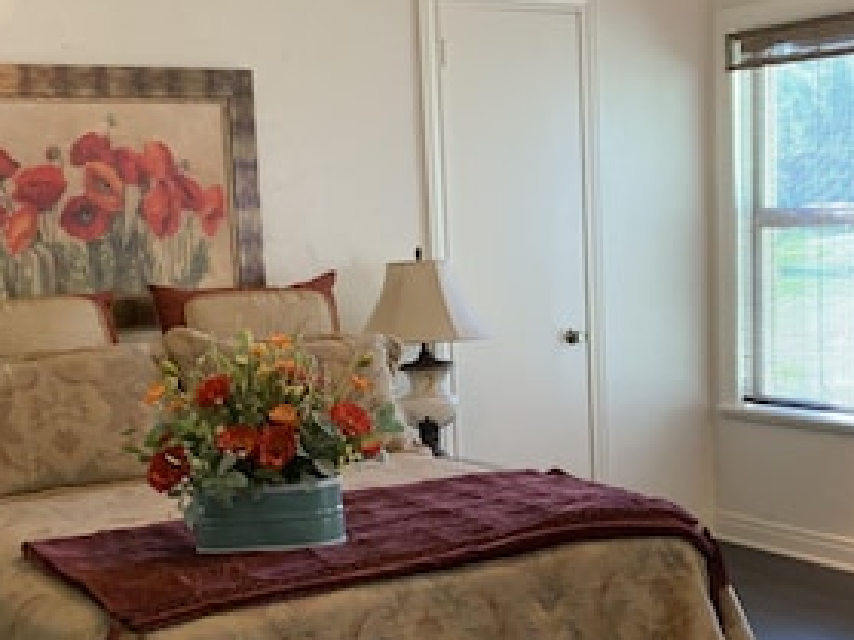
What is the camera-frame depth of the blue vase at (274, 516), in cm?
309.8
